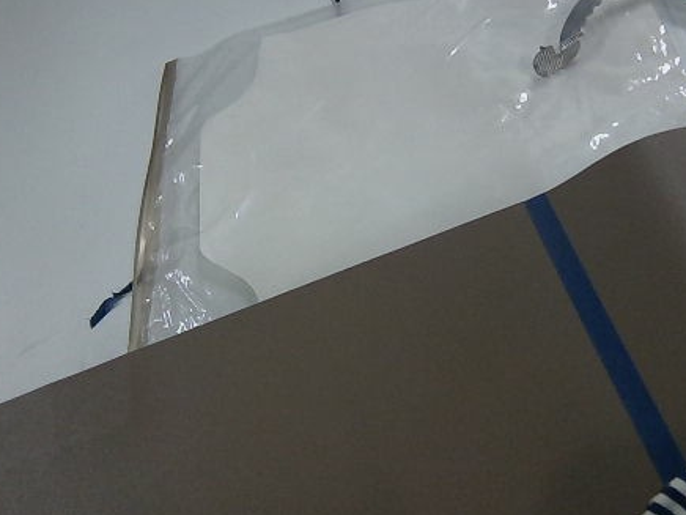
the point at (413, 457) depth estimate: 0.273 m.
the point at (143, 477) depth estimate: 0.305 m.
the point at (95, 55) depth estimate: 0.637 m.
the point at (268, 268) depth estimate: 0.455 m.
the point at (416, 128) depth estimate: 0.482 m.
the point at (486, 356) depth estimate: 0.282 m.
